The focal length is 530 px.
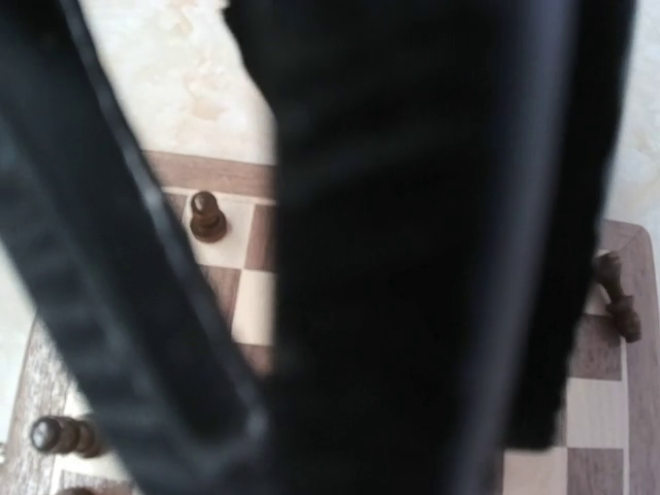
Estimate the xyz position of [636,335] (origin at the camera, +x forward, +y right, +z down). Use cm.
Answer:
(22.6, 14.8, 4.2)

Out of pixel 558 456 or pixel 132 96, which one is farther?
pixel 132 96

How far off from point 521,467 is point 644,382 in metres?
0.076

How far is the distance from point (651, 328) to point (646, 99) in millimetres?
172

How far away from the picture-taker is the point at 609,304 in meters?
0.230

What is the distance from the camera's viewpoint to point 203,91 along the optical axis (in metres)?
0.279

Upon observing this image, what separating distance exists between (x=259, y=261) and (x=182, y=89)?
12.0cm

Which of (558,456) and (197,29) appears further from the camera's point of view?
(197,29)

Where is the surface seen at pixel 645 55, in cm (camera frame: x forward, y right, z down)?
(33.0, 23.0, -13.8)

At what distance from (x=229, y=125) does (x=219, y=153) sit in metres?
0.018

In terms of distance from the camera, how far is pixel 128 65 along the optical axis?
28.1cm

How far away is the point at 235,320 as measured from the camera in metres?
0.213

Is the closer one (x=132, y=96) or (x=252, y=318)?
(x=252, y=318)

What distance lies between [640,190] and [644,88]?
0.085 m

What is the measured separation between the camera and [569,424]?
210 millimetres

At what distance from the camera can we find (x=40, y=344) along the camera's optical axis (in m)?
0.201

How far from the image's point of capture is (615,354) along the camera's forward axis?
224mm

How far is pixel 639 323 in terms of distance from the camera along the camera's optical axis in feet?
0.750

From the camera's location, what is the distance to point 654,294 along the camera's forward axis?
0.237 metres

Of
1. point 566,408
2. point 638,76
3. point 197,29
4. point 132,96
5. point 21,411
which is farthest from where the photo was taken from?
point 638,76

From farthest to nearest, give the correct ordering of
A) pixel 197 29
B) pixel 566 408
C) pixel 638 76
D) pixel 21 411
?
pixel 638 76, pixel 197 29, pixel 566 408, pixel 21 411

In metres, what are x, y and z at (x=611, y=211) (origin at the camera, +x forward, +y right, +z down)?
(0.279, 0.164, -0.021)
